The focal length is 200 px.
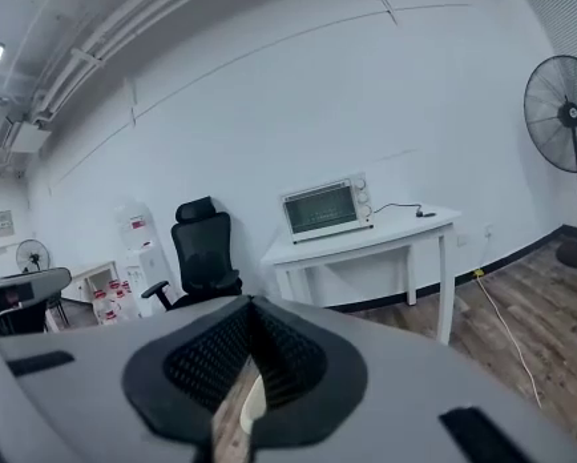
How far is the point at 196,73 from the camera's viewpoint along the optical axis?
1233 millimetres

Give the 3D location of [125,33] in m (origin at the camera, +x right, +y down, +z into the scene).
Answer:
(-1.308, -1.628, 0.816)

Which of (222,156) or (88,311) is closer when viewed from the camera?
(222,156)

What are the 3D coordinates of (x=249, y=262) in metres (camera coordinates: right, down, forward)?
(-0.305, 0.252, 1.566)

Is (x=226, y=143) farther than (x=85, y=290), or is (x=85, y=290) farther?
(x=85, y=290)

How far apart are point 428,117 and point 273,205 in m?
1.255

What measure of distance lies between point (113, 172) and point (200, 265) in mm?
1478

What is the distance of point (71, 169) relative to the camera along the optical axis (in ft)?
5.542

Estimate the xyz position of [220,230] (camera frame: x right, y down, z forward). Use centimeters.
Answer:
(-49.9, 0.2, 141.1)

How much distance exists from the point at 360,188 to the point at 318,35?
1229 millimetres

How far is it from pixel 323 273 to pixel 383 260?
0.435m

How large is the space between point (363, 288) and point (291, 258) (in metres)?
0.867

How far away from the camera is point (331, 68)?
3.673 ft

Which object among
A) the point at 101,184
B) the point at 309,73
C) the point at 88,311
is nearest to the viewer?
the point at 309,73

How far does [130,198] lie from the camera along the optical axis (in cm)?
149.5

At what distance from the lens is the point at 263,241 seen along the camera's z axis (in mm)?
1503

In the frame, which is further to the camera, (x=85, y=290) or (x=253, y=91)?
(x=85, y=290)

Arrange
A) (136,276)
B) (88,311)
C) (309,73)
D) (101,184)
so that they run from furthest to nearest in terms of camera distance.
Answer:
(88,311)
(101,184)
(136,276)
(309,73)

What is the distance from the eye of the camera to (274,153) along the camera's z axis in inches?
52.16

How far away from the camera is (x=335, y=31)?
3.394 ft

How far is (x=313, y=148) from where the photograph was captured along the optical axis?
1282mm

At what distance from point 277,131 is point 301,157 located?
0.255m

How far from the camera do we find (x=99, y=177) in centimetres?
162.0
